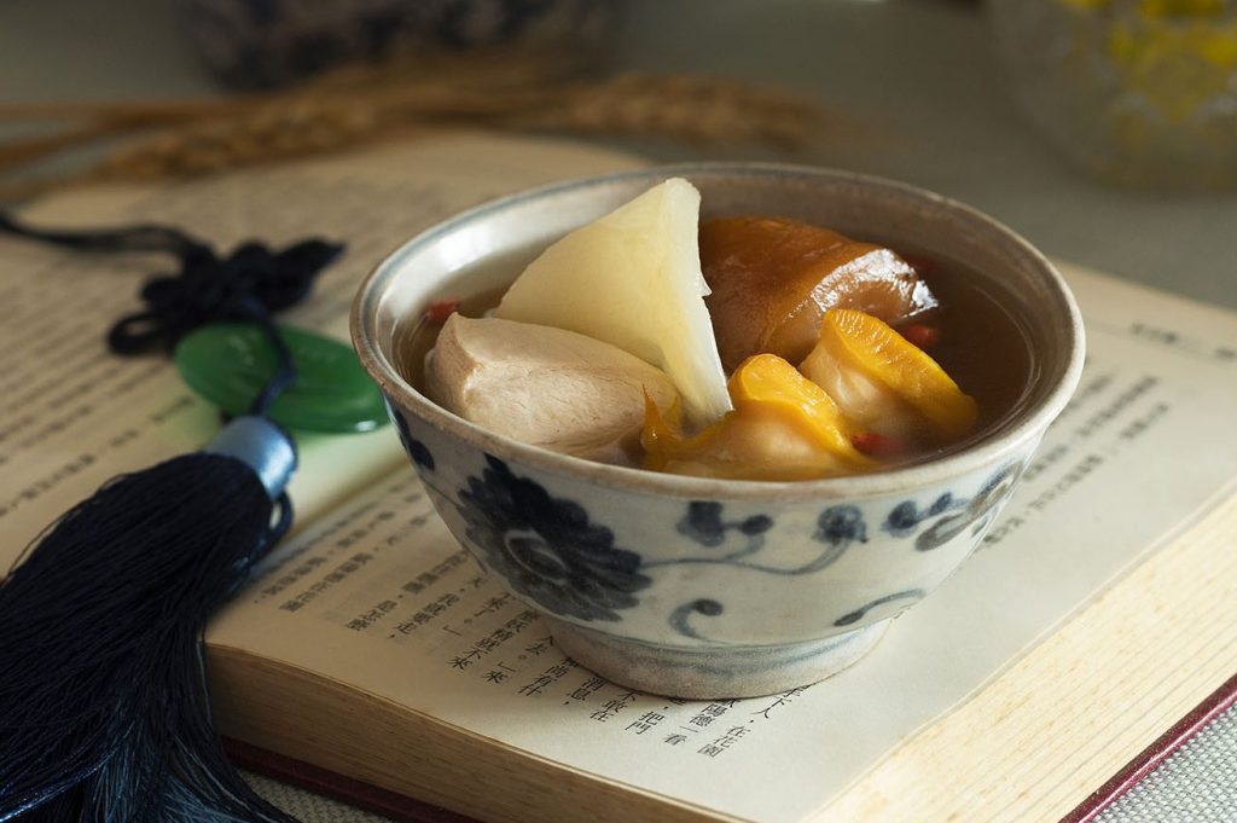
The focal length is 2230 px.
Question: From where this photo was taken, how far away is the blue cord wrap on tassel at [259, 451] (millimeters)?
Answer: Around 374 mm.

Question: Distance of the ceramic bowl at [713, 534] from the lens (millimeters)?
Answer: About 291 mm.

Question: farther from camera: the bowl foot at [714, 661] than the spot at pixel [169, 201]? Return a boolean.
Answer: false

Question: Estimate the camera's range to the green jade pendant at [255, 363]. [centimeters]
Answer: Somewhere near 41.0 cm.

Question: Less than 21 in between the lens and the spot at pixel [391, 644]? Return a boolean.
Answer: true

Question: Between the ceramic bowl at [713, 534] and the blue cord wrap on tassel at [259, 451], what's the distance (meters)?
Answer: The distance is about 0.111 m.

